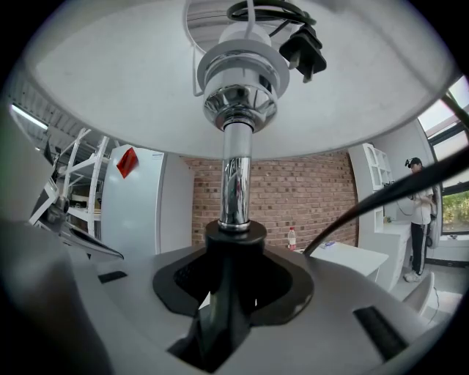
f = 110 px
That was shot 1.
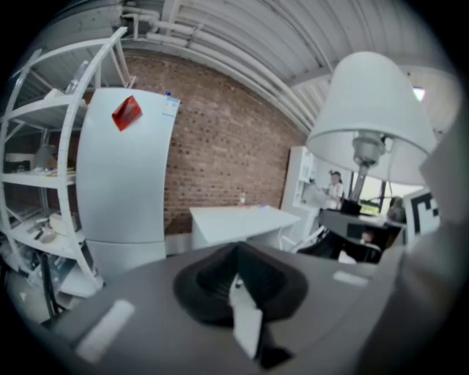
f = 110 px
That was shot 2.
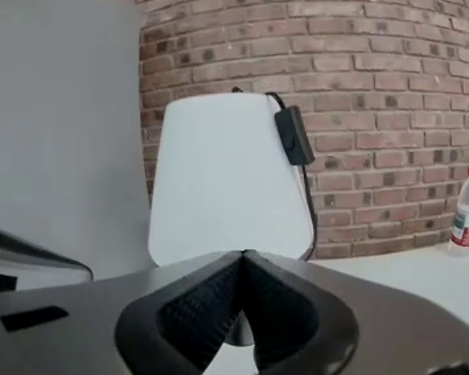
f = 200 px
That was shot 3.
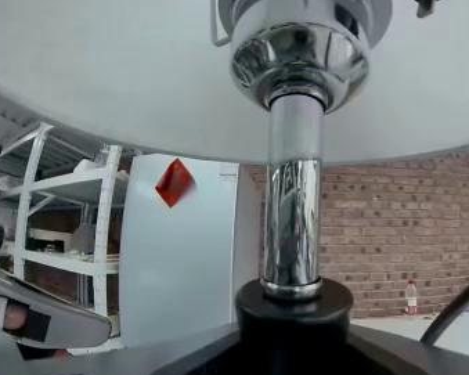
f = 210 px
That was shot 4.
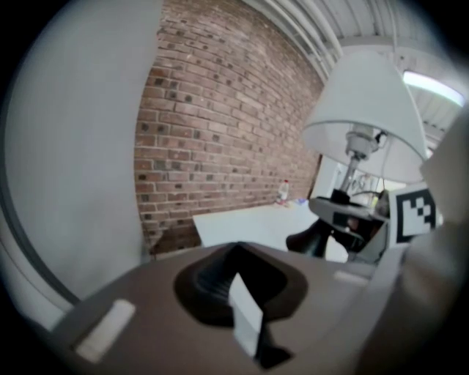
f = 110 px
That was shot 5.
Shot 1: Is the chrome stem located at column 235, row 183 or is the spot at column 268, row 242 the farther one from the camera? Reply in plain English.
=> My answer is the spot at column 268, row 242.
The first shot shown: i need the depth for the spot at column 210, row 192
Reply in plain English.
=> Depth: 108.6 cm.
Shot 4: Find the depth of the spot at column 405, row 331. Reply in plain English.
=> The camera is 60.0 cm from the spot at column 405, row 331.
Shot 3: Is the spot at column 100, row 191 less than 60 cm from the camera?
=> yes
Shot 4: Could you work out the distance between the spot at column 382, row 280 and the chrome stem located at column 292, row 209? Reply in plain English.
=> Approximately 135.7 cm.
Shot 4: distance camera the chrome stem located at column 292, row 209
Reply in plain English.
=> Approximately 7.0 cm.
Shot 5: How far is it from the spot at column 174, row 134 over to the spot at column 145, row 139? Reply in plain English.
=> About 13.8 cm apart.
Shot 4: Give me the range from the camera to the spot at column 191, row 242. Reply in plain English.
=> Close to 76.8 cm.
